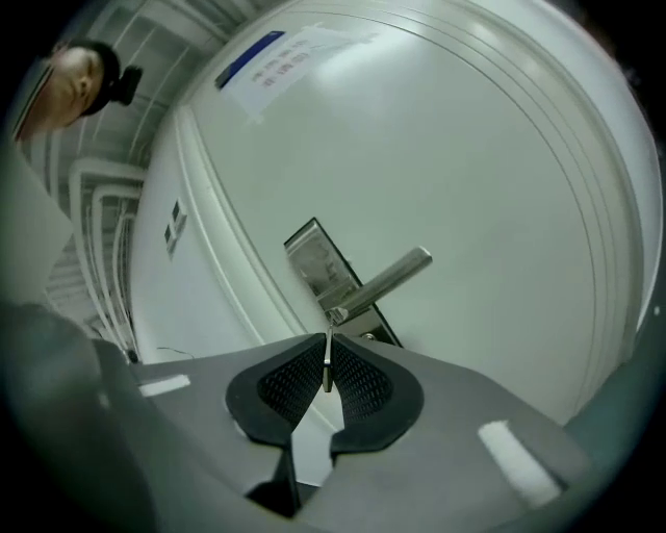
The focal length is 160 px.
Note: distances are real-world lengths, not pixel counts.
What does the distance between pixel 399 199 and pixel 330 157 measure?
117 mm

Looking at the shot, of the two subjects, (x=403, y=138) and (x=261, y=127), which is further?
(x=261, y=127)

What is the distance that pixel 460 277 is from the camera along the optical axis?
17.5 cm

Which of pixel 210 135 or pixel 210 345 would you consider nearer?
pixel 210 135

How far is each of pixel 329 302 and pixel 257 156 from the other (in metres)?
0.290

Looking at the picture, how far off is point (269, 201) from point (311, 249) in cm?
11.8

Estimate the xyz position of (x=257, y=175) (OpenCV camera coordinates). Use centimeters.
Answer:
(-13.7, -15.9, 24.8)

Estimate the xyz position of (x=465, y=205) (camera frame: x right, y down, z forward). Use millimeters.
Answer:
(173, -75, 163)

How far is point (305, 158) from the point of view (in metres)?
0.218

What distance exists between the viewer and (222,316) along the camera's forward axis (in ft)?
1.076

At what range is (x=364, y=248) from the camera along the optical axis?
8.23 inches

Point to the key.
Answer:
(328, 359)

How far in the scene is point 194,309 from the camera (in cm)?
37.9

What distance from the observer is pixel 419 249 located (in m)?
0.181

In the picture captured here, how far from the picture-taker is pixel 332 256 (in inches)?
8.40

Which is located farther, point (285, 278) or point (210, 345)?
point (210, 345)

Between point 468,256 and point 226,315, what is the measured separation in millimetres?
477

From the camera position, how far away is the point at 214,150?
0.926ft
